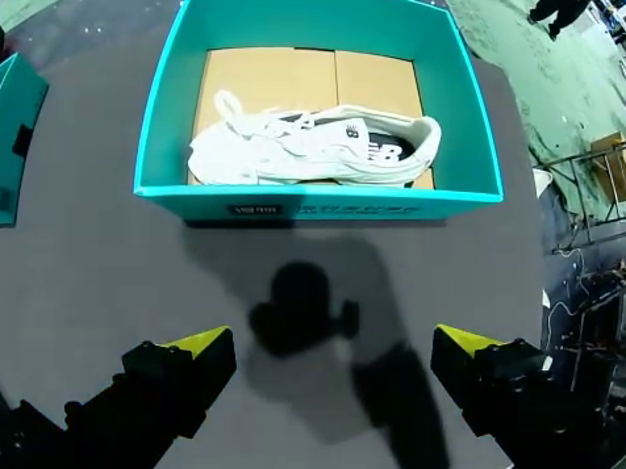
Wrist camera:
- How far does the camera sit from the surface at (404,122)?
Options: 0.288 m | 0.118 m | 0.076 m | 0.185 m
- 0.288 m
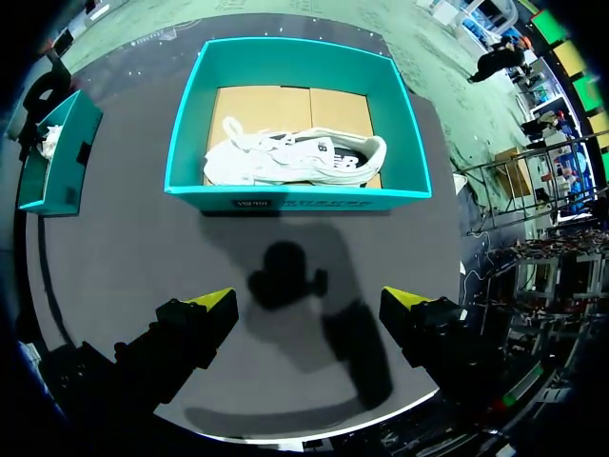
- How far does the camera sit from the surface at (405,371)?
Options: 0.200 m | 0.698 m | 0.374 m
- 0.374 m
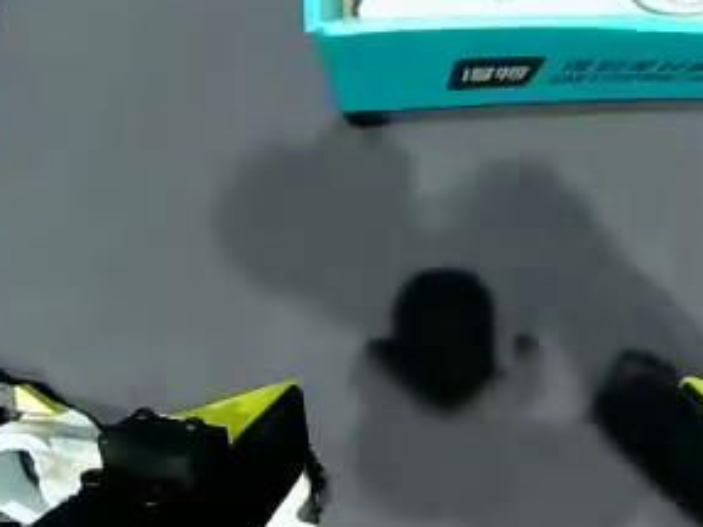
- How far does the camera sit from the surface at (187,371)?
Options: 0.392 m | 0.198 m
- 0.392 m
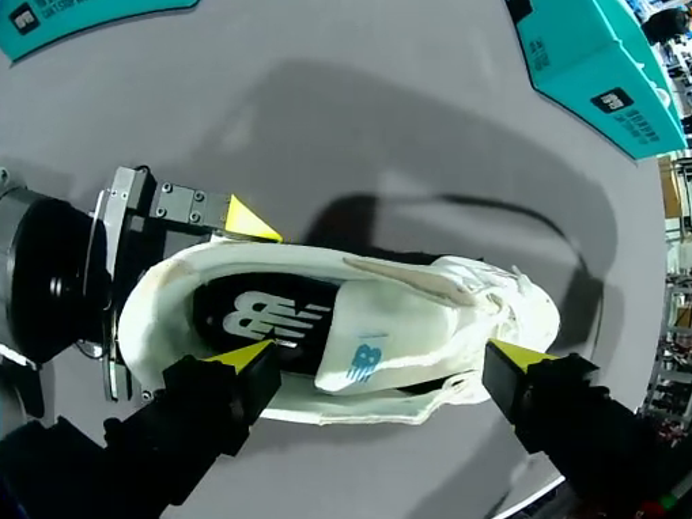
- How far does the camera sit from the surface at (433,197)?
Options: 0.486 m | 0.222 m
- 0.222 m
